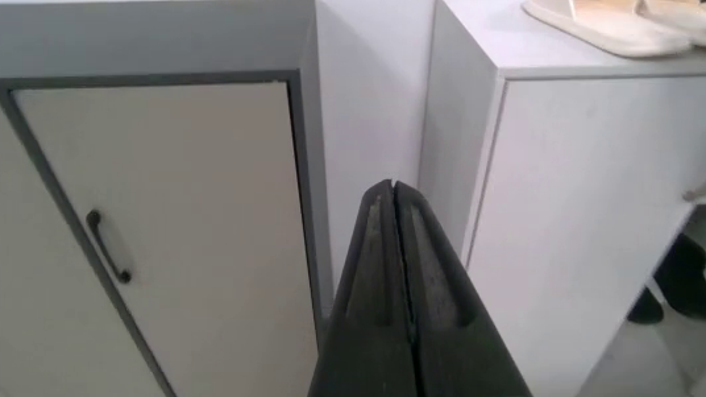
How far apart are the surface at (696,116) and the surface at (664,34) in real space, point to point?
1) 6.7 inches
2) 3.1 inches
2

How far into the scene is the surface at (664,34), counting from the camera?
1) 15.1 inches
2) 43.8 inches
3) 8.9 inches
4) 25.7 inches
1

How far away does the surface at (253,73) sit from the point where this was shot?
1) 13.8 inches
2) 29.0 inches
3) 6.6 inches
1

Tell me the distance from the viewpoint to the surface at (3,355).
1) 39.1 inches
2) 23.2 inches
2

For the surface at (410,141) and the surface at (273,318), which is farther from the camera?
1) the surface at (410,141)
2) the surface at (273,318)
1

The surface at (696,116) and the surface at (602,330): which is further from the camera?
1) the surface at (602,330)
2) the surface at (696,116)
1

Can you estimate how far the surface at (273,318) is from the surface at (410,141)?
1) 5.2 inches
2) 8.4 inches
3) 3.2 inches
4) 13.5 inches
4

